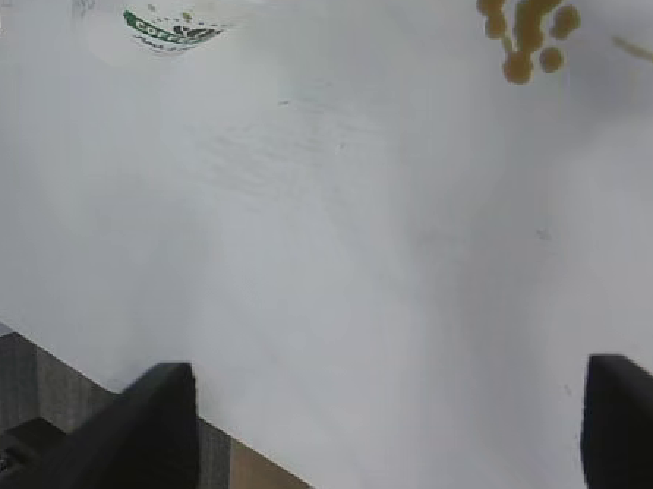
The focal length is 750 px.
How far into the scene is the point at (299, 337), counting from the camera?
39.5 cm
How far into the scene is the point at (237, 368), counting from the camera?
42.6 cm
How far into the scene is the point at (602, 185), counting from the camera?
28.7 cm
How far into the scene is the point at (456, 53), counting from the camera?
31.1 cm
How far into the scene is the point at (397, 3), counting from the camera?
32.3 cm
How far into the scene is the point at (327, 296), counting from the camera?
37.9 cm
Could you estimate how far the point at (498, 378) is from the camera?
33.0 cm
